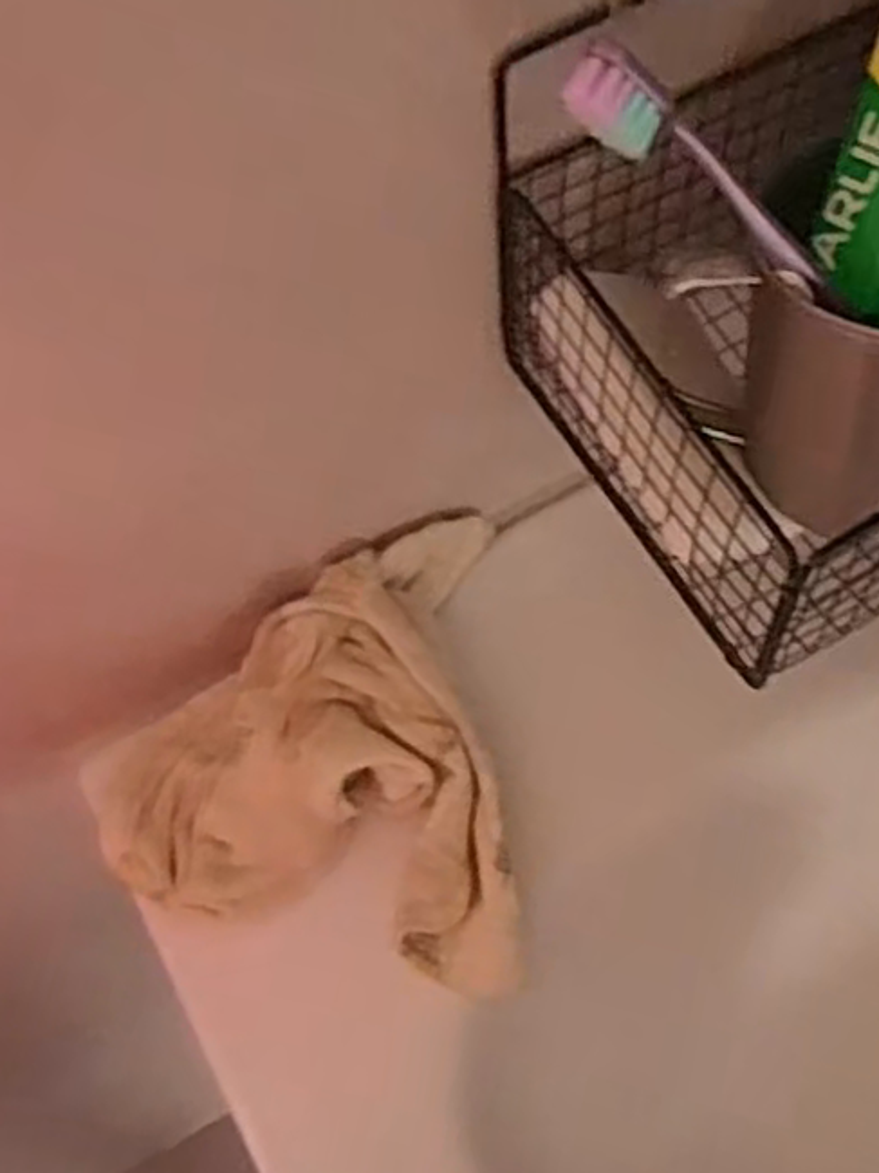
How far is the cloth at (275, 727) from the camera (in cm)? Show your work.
Edge pixels: (456, 510), (456, 991)
Real size ≈ 18.3 cm
Apparent size = 991 - 510 = 481 px
Focal length ≈ 1220 px
Depth = focal length · real size / apparent size = 1220 · 18.3 / 481 = 46.4 cm
